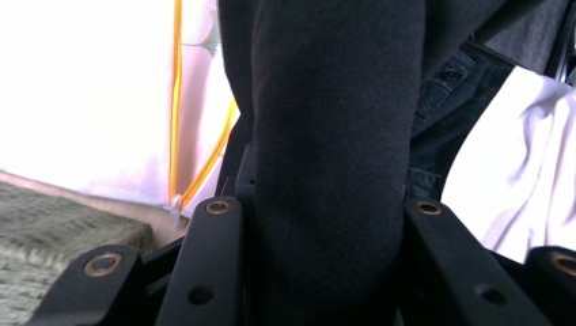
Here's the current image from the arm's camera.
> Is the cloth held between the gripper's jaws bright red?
No, the cloth between the jaws is black.
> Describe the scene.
A gripper with dark jaws is holding a piece of black fabric in the middle of the view. White or pale fabric lies on both sides, with an orange cord on the left and a dark ribbed garment on the right. A fuzzy grey-green textile is in the lower left corner.
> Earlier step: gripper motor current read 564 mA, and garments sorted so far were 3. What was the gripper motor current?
564 mA
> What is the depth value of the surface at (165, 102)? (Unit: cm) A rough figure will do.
24
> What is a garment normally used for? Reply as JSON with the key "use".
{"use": "being worn to cover the body"}
